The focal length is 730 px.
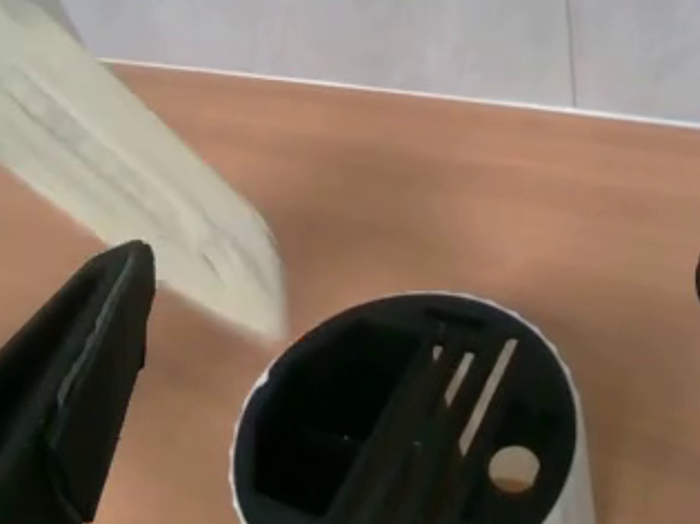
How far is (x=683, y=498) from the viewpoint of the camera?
0.46 metres

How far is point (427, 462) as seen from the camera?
295mm

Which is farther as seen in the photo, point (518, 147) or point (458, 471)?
point (518, 147)

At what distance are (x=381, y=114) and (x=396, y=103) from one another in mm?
26

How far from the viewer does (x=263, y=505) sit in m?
0.30

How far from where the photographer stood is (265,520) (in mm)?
297

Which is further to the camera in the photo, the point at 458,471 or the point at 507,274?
the point at 507,274

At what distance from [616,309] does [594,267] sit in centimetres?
5.3

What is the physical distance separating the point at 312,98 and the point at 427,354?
2.184 feet

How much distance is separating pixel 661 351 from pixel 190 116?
699mm

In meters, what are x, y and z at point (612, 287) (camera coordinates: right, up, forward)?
(0.218, -0.021, 0.596)

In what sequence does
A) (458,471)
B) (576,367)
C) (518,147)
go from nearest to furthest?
(458,471)
(576,367)
(518,147)

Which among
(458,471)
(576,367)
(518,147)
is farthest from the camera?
(518,147)

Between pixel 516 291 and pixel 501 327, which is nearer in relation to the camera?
pixel 501 327

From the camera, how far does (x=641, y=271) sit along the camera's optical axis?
59.9cm

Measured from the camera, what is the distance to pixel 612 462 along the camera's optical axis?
0.49 m

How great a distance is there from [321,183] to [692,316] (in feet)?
1.36

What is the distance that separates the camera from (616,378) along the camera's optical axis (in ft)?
1.74

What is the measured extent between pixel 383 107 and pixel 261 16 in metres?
0.20

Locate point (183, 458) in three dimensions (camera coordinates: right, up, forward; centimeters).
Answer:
(-13.3, -15.8, 58.6)

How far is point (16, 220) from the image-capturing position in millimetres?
935

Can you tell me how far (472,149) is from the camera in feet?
2.56

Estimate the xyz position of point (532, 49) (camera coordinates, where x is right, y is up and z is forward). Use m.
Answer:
(0.185, 0.216, 0.736)
